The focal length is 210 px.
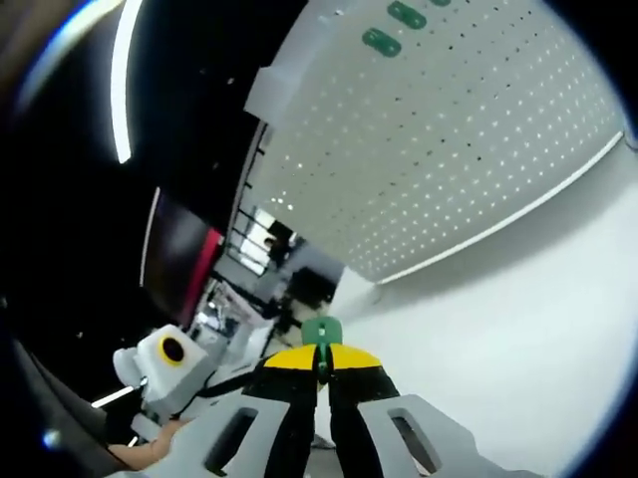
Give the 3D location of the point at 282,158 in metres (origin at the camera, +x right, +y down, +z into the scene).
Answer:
(-0.067, -0.147, 0.329)

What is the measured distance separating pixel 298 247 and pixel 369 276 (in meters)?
2.19

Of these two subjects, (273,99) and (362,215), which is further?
(273,99)

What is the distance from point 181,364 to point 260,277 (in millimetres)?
5429

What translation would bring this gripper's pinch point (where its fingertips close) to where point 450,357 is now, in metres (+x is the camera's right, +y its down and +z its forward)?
(0.165, 0.098, 0.097)

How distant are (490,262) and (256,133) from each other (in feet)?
13.26

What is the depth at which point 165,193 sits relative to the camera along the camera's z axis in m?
0.59

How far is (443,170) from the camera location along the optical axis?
243 millimetres

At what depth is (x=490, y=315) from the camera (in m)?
0.20

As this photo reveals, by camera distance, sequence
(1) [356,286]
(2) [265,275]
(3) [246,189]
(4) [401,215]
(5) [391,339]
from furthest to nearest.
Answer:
(2) [265,275] > (3) [246,189] > (1) [356,286] > (5) [391,339] > (4) [401,215]

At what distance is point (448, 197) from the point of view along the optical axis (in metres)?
0.27

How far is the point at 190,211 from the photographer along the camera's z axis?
0.62 metres

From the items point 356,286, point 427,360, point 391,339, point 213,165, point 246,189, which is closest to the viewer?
point 427,360

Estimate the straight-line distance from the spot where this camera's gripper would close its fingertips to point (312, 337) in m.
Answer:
0.02

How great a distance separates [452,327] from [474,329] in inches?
1.59

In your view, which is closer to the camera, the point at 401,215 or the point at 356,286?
the point at 401,215

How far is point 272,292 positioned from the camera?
5.05m

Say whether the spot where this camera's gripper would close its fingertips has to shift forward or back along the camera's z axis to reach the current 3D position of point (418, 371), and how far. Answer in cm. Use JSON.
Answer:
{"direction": "forward", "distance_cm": 12.6}

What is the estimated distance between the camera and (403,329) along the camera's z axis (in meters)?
0.35

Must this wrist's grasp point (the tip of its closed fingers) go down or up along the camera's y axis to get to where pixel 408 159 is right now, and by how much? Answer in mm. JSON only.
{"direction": "up", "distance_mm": 173}

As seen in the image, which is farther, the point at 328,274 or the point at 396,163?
the point at 328,274

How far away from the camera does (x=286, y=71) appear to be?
198.9 cm

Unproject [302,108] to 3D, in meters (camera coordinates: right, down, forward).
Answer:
(-0.028, -0.193, 0.248)

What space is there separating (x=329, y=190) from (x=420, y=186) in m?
0.15

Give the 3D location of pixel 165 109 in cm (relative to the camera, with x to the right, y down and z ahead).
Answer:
(-163.9, -144.0, 138.6)

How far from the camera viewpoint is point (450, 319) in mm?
266

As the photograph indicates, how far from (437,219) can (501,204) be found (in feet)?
0.38
